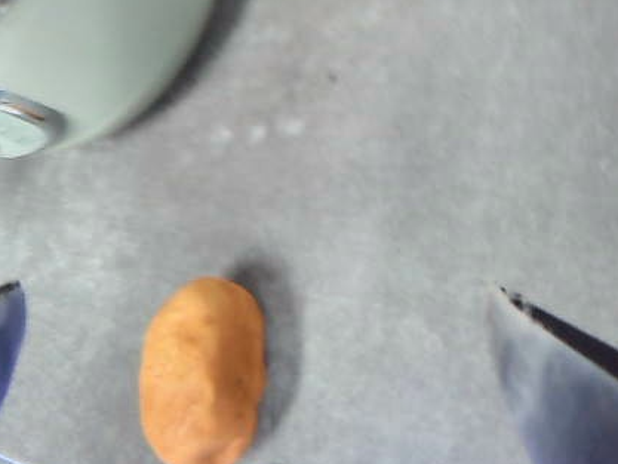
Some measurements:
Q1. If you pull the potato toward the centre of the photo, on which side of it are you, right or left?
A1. right

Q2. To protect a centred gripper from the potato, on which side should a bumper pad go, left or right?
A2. left

